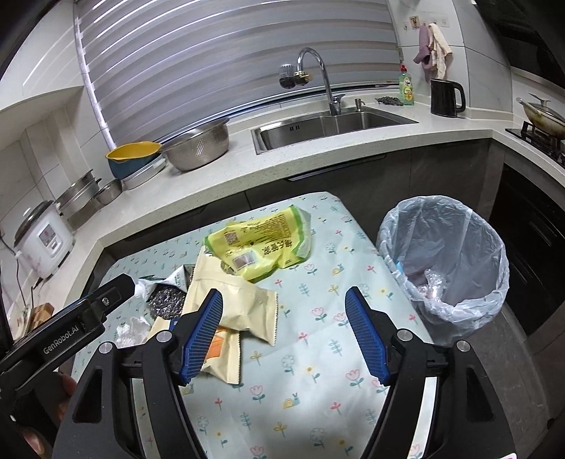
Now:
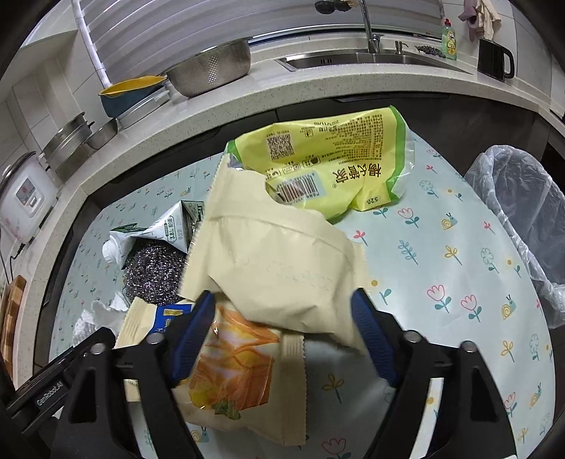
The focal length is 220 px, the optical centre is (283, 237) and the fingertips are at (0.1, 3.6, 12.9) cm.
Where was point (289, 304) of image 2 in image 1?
[229, 314]
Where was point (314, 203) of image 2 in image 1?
[251, 267]
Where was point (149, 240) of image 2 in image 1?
[166, 285]
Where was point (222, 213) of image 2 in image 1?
[201, 277]
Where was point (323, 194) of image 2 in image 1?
[257, 262]
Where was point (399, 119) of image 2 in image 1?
[296, 213]
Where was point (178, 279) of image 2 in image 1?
[182, 306]
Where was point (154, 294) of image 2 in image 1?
[169, 314]
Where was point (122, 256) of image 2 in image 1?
[147, 294]
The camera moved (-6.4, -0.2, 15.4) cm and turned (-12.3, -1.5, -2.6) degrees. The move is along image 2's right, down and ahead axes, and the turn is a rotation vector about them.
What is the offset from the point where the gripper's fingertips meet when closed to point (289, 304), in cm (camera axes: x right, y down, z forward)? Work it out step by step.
In image 1: (229, 314)
Lens distortion: too large to triangulate
Depth by eye ≈ 10.1 cm
Right of the camera = (x - centre x) * depth / focal length = (289 - 283) * 10.1 / 220 = 0.3 cm
Down from the camera = (y - centre y) * depth / focal length = (304 - 237) * 10.1 / 220 = 3.1 cm
From the fingertips = (right, down, depth) - fingertips = (0.3, 3.1, 10.1) - (0.1, 3.6, 12.9) = (0.2, -0.5, -2.8) cm
If I closed now, would that point be between the fingertips? maybe
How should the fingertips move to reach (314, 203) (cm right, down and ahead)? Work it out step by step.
In image 1: (251, 267)
Lens distortion: small
With the camera's turn undone = (251, 267) rotated by (12.3, 1.5, 2.6) degrees = (257, 218)
Parallax in x = 257 - 314 = -57 px
Pixels from centre = 257 - 283 = -26 px
Depth = (focal length * move right - pixels from centre * move ahead) / parallax = (220 * (-6.4) - (-26) * 15.4) / (-57) = (-1408 - (-400.4)) / (-57) = -1007.6 / (-57) = 17.7 cm
Right of the camera = (x - centre x) * depth / focal length = (314 - 283) * 17.7 / 220 = 2.5 cm
Down from the camera = (y - centre y) * depth / focal length = (203 - 237) * 17.7 / 220 = -2.7 cm
From the fingertips = (right, down, depth) - fingertips = (2.5, -2.7, 17.7) - (0.1, 3.6, 12.9) = (2.4, -6.3, 4.8) cm
If I closed now, would that point be between the fingertips? no
